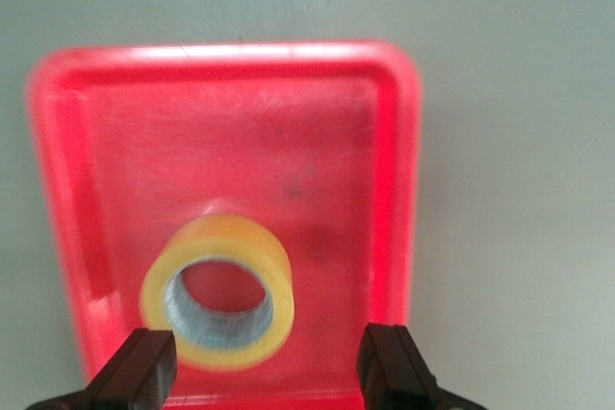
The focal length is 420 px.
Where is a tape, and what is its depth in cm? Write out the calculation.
Location: (215, 340)
Opposite edges: (170, 241), (277, 348)
Span in pixels = sqrt((277 - 170)**2 + (348 - 241)**2) = 151 px
True span ~ 11.7 cm
Depth = focal length * true span / span in pixels = 420 * 11.7 / 151 = 32.5 cm
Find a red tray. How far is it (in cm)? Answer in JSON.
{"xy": [292, 137], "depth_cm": 32.0}
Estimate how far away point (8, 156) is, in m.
0.32
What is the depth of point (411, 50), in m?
0.31
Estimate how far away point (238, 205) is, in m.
0.34
